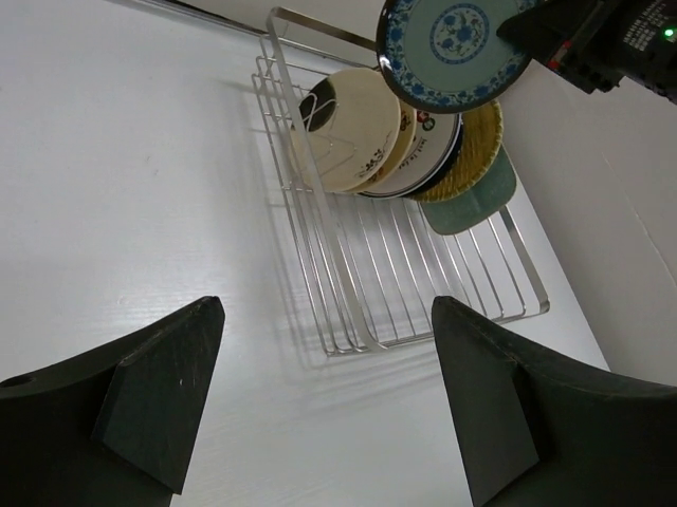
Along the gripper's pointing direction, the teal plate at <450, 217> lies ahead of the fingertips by 315 millimetres.
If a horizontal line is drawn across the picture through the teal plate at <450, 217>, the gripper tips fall below it.
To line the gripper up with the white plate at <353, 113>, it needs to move 22 millimetres right.
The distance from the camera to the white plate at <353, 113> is 492 millimetres.
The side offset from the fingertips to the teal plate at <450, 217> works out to 154 millimetres right.
